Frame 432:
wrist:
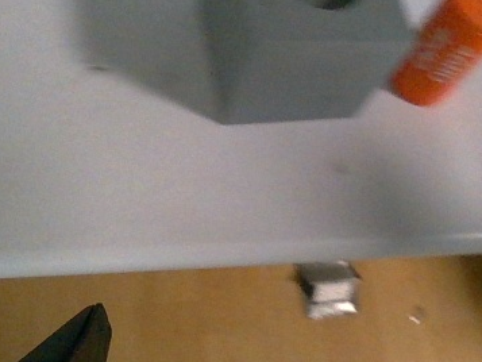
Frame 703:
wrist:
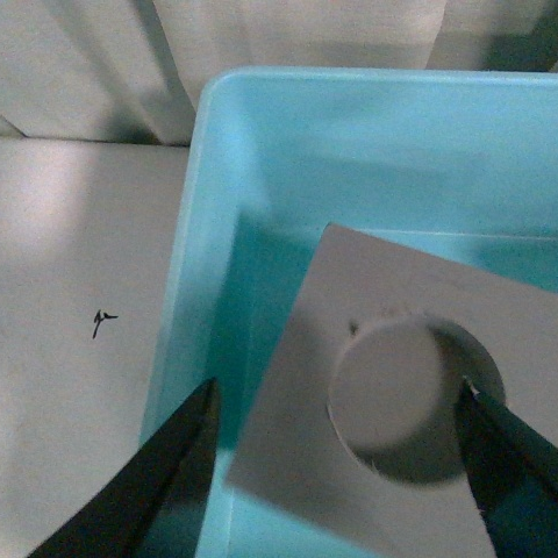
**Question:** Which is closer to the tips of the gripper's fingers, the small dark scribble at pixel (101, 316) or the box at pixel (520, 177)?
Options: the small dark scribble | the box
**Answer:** the box

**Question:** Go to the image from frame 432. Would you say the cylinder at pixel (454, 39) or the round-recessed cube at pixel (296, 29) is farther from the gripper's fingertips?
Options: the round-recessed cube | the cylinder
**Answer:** the cylinder

